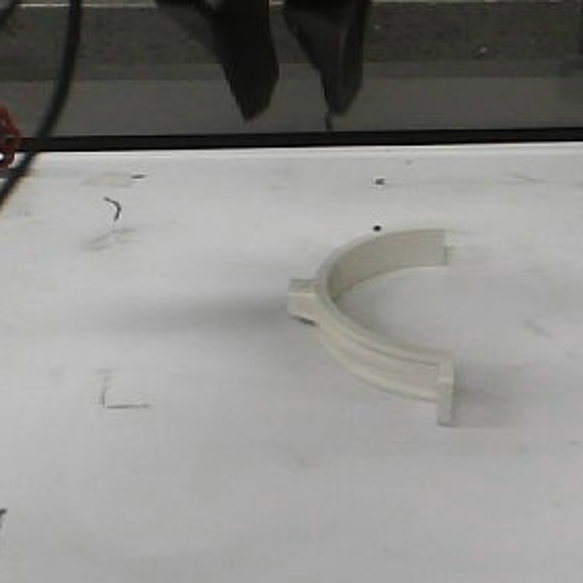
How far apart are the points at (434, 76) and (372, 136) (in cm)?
5.6
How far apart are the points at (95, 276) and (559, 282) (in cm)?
23.0
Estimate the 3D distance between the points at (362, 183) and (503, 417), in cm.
24.6
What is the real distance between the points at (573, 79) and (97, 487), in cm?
42.3
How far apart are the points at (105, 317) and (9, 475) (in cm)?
11.2
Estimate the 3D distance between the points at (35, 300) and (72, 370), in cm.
6.8
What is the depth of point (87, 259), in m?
0.523
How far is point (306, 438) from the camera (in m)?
0.384
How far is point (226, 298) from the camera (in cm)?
48.6
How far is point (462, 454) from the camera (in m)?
0.375
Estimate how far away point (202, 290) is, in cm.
49.4
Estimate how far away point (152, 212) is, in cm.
57.7
